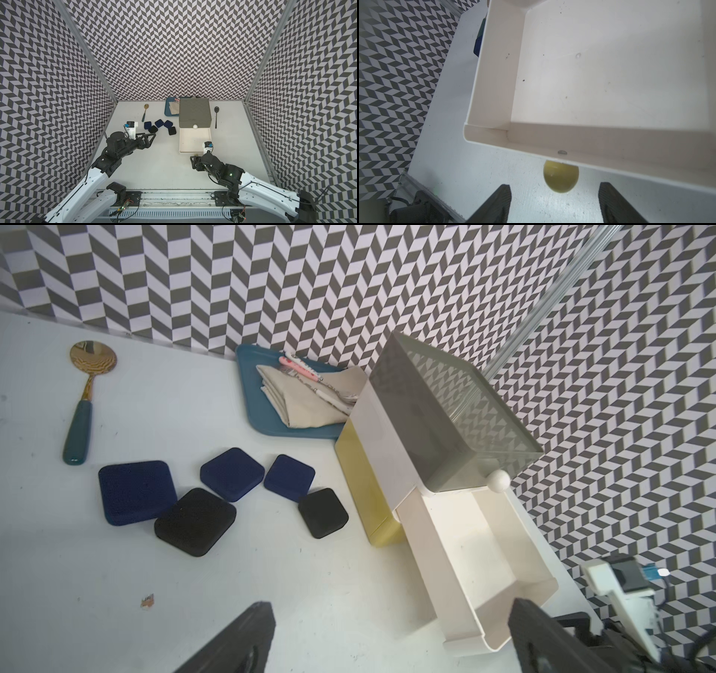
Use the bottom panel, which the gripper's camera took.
### The spot at pixel <583, 468>: how much farther than the blue tray at pixel <248, 388>? Give it in millimetres.
208

### How far into the scene is the folded cloth at pixel <307, 402>, counting from the camera? Give it in millimetres.
458

### What distance separates the spot at pixel <183, 605> from the camera? Give it in millimetres.
244

